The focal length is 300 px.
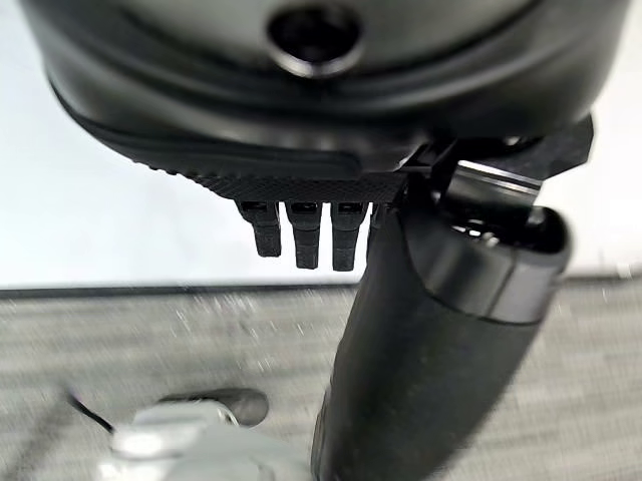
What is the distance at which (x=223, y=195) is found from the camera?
0.287 feet

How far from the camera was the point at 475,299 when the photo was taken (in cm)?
5.4

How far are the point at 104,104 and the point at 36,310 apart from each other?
679mm

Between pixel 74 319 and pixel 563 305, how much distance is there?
3.259 feet

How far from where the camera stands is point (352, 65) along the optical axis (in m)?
0.046

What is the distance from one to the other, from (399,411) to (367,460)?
0.076ft

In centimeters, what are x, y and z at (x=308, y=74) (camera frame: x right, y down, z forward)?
(-0.4, -2.7, 4.6)

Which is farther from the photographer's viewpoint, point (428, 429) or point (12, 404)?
point (12, 404)

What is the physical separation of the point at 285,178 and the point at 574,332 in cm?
84.8

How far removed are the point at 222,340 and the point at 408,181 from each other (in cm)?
56.5

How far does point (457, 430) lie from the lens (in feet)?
0.231

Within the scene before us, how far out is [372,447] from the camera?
7.7 centimetres

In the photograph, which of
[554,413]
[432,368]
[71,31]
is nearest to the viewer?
[71,31]

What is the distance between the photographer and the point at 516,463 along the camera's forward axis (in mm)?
583

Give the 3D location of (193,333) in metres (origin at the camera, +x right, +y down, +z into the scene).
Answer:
(-0.257, 0.147, 0.550)

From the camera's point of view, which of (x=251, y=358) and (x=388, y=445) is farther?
(x=251, y=358)

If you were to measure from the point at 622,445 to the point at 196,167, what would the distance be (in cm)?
97.0

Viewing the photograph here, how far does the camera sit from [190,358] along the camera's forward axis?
0.538 metres

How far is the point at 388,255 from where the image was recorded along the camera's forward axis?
63 mm

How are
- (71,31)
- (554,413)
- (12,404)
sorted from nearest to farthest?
1. (71,31)
2. (12,404)
3. (554,413)

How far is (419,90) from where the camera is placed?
47mm

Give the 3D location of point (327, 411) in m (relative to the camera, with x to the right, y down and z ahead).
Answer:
(-0.002, 0.048, 0.092)

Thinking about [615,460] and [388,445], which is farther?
[615,460]
